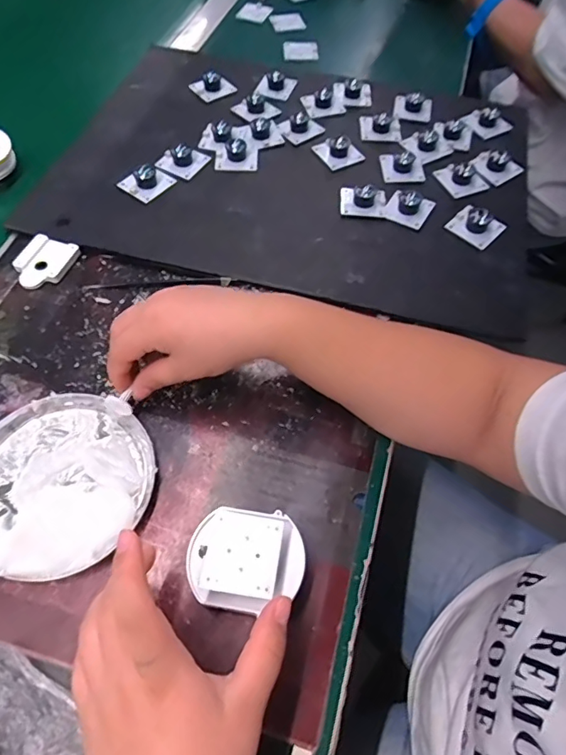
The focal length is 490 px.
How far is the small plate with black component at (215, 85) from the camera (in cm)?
58.8
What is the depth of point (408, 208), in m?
0.471
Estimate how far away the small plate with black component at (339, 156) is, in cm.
52.9
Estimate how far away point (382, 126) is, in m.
0.540
